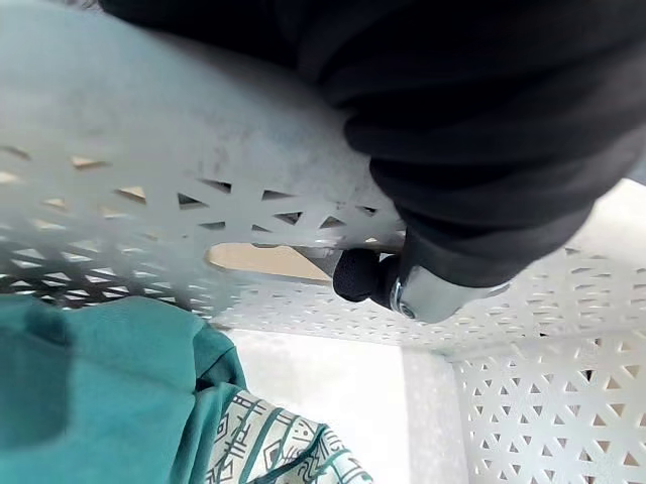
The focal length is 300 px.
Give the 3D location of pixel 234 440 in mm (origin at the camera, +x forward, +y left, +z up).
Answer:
(135, 43, -83)

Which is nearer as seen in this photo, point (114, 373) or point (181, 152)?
point (181, 152)

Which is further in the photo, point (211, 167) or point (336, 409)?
point (336, 409)

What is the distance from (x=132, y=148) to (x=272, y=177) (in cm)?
2.9

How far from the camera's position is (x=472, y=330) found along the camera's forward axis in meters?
0.203

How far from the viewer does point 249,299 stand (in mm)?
156

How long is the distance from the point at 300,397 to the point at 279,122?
21.1 centimetres

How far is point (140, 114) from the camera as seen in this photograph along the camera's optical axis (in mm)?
57

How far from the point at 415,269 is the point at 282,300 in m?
0.094

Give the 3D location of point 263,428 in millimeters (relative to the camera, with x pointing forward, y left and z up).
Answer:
(137, 30, -79)

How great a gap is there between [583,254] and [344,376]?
18.1cm

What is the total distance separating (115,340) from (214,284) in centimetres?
4.1

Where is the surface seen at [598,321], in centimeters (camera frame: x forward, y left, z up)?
(16.5, -14.4, -3.7)

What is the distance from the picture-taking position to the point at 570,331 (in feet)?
0.596

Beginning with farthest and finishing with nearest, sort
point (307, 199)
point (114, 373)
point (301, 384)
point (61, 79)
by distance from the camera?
point (301, 384), point (114, 373), point (307, 199), point (61, 79)

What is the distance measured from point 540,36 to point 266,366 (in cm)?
22.3

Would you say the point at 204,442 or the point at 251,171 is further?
the point at 204,442

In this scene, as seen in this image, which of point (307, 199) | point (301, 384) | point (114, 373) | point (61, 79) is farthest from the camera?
point (301, 384)

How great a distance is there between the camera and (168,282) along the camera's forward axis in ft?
0.427

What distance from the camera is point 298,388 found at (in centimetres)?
22.4

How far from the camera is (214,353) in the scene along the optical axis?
0.172 metres

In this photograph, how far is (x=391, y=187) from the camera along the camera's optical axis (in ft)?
0.201

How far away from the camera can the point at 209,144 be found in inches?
2.47
